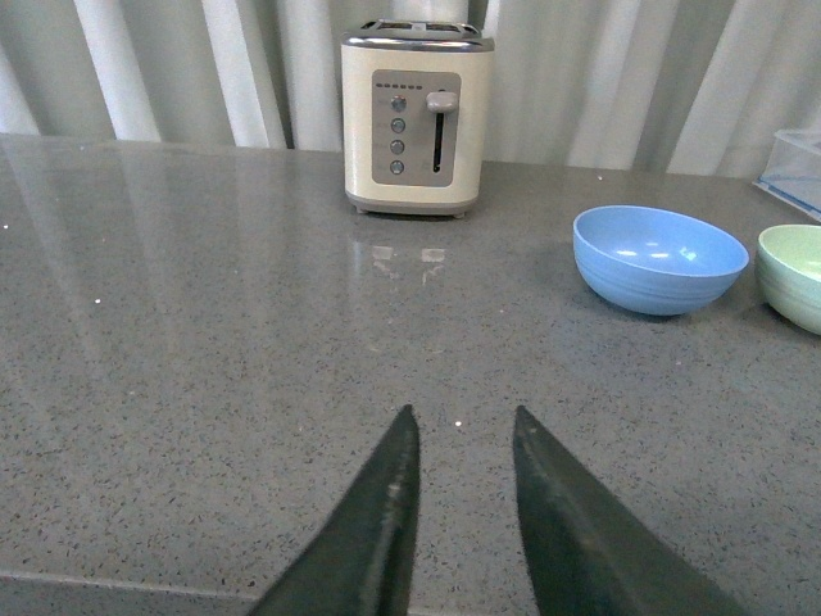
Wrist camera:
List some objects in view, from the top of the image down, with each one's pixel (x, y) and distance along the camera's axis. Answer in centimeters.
- white curtain: [684, 86]; 72.5 cm
- cream toaster: [416, 94]; 48.9 cm
- clear plastic container: [792, 175]; 68.8 cm
- blue bowl: [640, 259]; 47.2 cm
- light green bowl: [788, 267]; 38.3 cm

